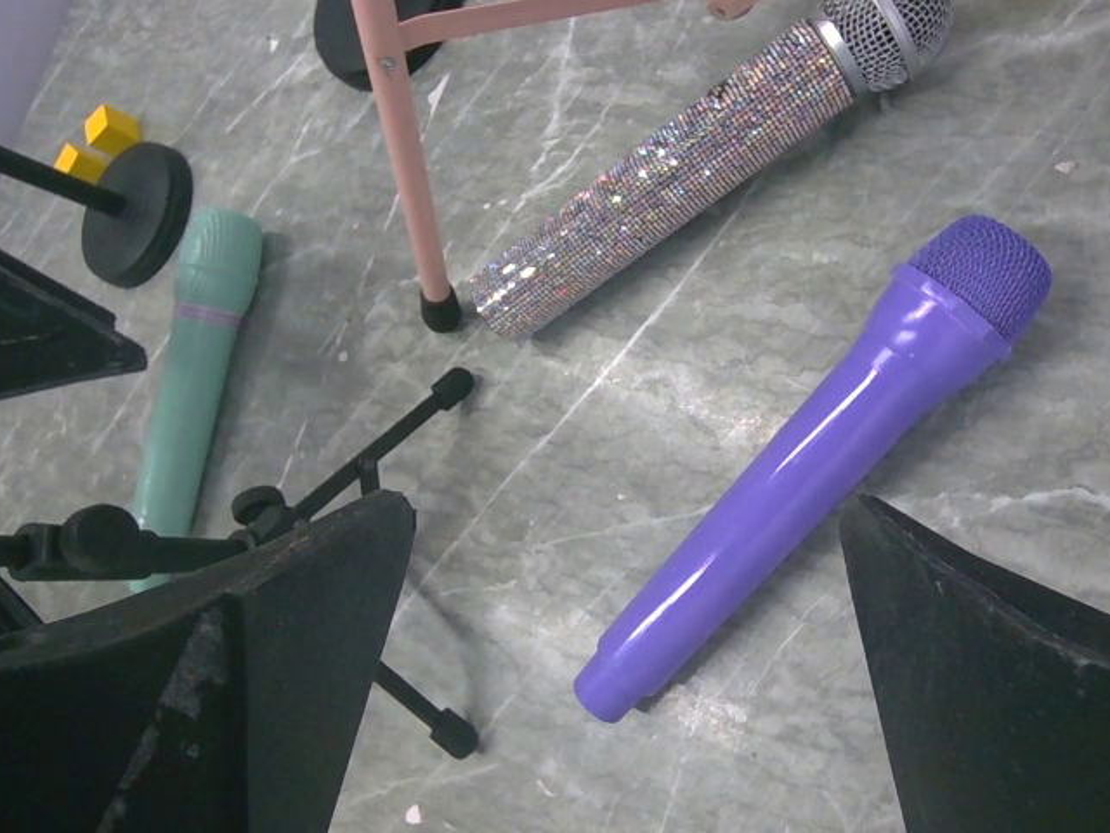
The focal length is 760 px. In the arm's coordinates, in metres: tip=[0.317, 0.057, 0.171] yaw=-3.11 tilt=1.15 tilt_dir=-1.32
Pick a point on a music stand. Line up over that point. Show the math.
Music stand: pixel (396, 157)
Where the gripper would land: (809, 544)
Offset right in the picture ≈ -0.137 m
Offset up in the picture ≈ 0.150 m
Picture right, in the arm's axes = (cos(yaw), sin(yaw)) = (cos(-3.11), sin(-3.11)) = (-1.000, -0.032)
Picture up, in the arm's axes = (-sin(yaw), cos(yaw)) = (0.032, -1.000)
Move = offset right × picture right + offset up × picture up = -0.137 × (-1.000, -0.032) + 0.150 × (0.032, -1.000) = (0.142, -0.146) m
New position = tip + move = (0.317, 0.057) + (0.142, -0.146) = (0.459, -0.089) m
Distance to move = √(0.142² + (-0.146)²) = 0.204 m
Lined up before moving (within 0.02 m)? 0.204 ≥ 0.02, so no
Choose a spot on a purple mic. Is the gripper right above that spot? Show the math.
Purple mic: pixel (821, 469)
Where the gripper would land: (809, 544)
Offset right in the picture ≈ 0.009 m
Offset up in the picture ≈ 0.026 m
Picture right, in the arm's axes = (cos(yaw), sin(yaw)) = (cos(-3.11), sin(-3.11)) = (-1.000, -0.032)
Picture up, in the arm's axes = (-sin(yaw), cos(yaw)) = (0.032, -1.000)
Move = offset right × picture right + offset up × picture up = 0.009 × (-1.000, -0.032) + 0.026 × (0.032, -1.000) = (-0.008, -0.026) m
New position = tip + move = (0.317, 0.057) + (-0.008, -0.026) = (0.309, 0.031) m
Distance to move = √((-0.008)² + (-0.026)²) = 0.027 m
Lined up (within 0.02 m)? 0.027 ≥ 0.02, so no
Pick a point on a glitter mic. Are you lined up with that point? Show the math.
Glitter mic: pixel (684, 174)
Where the gripper would land: (809, 544)
Offset right in the picture ≈ -0.040 m
Offset up in the picture ≈ 0.150 m
Picture right, in the arm's axes = (cos(yaw), sin(yaw)) = (cos(-3.11), sin(-3.11)) = (-1.000, -0.032)
Picture up, in the arm's axes = (-sin(yaw), cos(yaw)) = (0.032, -1.000)
Move = offset right × picture right + offset up × picture up = -0.040 × (-1.000, -0.032) + 0.150 × (0.032, -1.000) = (0.045, -0.149) m
New position = tip + move = (0.317, 0.057) + (0.045, -0.149) = (0.362, -0.092) m
Distance to move = √(0.045² + (-0.149)²) = 0.156 m
Lined up (within 0.02 m)? 0.156 ≥ 0.02, so no
